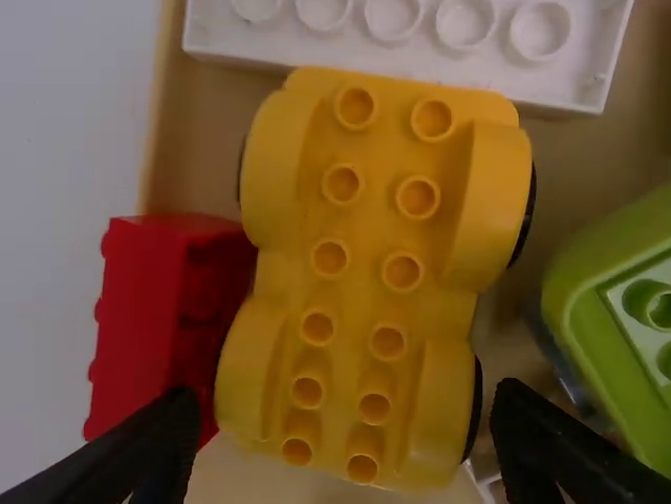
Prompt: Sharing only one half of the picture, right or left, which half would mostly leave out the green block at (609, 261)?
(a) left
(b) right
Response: (a)

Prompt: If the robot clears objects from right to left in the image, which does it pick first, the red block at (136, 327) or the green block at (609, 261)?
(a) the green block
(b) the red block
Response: (a)

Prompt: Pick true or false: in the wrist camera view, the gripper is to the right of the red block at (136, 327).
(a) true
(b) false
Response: (a)

